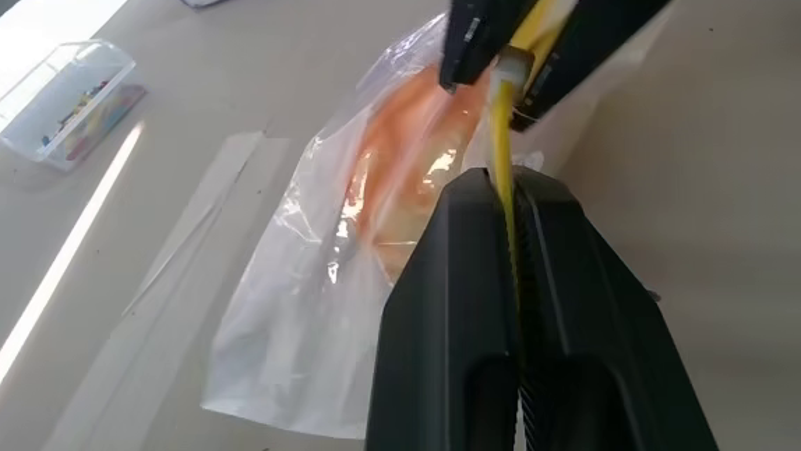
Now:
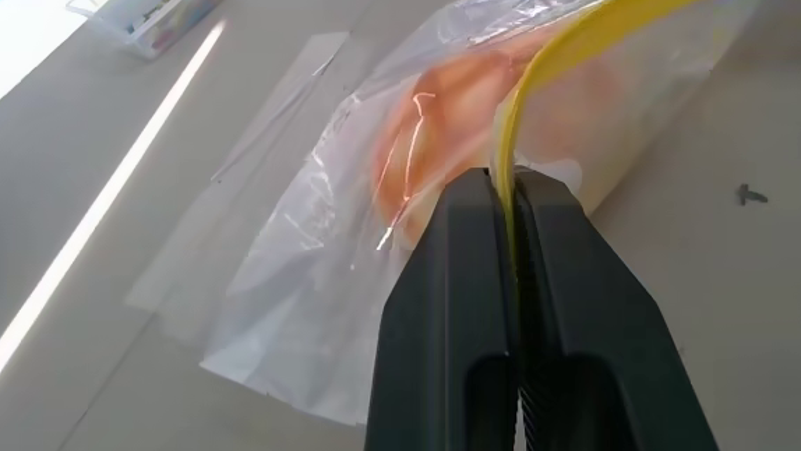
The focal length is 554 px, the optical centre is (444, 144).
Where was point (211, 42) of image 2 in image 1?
[130, 145]
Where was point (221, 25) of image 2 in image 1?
[139, 127]
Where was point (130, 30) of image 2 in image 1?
[45, 140]
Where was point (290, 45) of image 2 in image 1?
[208, 144]
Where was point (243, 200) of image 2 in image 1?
[163, 324]
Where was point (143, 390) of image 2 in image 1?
out of view
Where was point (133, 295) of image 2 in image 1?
[47, 450]
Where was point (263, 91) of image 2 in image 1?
[182, 197]
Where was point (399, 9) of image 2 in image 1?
[313, 97]
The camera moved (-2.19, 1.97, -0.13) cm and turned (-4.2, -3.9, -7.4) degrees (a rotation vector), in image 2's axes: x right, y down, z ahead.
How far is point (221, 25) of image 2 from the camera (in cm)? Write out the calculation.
Match in image 1: (139, 127)
Lens distortion: small
Without the rotation = (139, 127) rotated by (4.2, 3.9, 7.4) degrees = (191, 52)
Parallax in x = 191 - 221 = -30 px
Pixels from centre = 191 - 444 = -253 px
Depth = (focal length * move right - pixels from centre * move ahead) / parallax = (554 * (-2.19) - (-253) * (-0.13)) / (-30) = (-1213.26 - 32.89) / (-30) = -1246.15 / (-30) = 41.5 cm
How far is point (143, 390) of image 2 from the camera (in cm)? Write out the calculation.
Match in image 1: out of view, so can't triangulate
Depth ~ 20.4 cm
